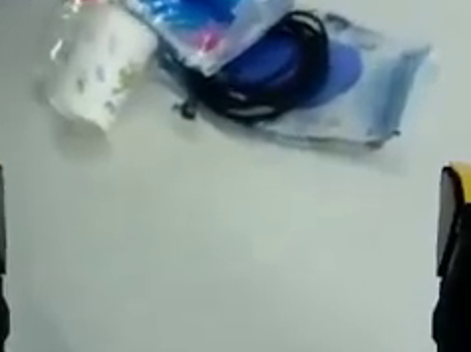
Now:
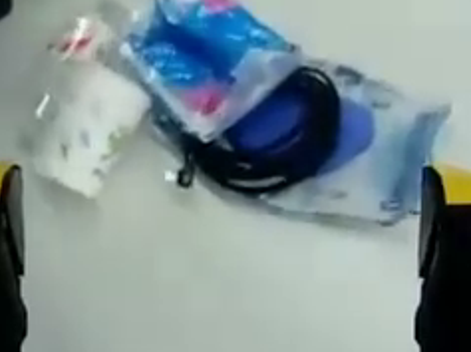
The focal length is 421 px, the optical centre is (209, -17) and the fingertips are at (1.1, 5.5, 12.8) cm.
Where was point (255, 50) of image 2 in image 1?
out of view
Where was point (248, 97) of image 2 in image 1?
[245, 35]
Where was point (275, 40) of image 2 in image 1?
out of view
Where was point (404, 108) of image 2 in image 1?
[388, 49]
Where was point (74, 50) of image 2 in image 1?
[87, 1]
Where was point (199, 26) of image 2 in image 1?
out of view
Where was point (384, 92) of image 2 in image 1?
[370, 36]
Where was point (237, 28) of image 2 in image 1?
out of view
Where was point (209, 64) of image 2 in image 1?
[210, 9]
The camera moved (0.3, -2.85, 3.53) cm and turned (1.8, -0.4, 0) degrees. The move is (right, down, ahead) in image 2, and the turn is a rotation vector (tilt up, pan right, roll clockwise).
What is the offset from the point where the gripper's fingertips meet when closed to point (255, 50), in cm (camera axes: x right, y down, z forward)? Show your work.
In image 1: out of view, so can't triangulate
Depth by eye ≈ 26.6 cm
Right of the camera = (x - centre x) × depth / focal length = (255 - 209) × 26.6 / 421 = 2.9 cm
Down from the camera = (y - centre y) × depth / focal length = (50 - (-17)) × 26.6 / 421 = 4.2 cm
Offset = (right, down, depth) - fingertips = (2.9, 4.2, 26.6) - (1.1, 5.5, 12.8) = (1.8, -1.3, 13.8) cm
Would closing now pinch that exact spot? no
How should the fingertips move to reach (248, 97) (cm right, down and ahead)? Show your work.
In image 1: (245, 35)
Lens distortion: too large to triangulate
Depth by eye ≈ 27.4 cm
Right of the camera ≈ 2.6 cm
Down from the camera ≈ 7.7 cm
Offset = (right, down, depth) - fingertips = (2.6, 7.7, 27.4) - (1.1, 5.5, 12.8) = (1.5, 2.2, 14.6) cm
Would closing now pinch that exact spot? no
